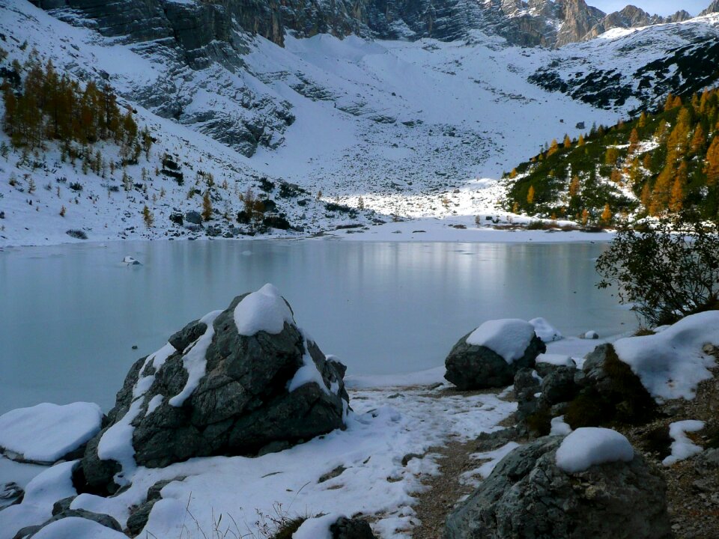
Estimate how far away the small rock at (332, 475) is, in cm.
492.8
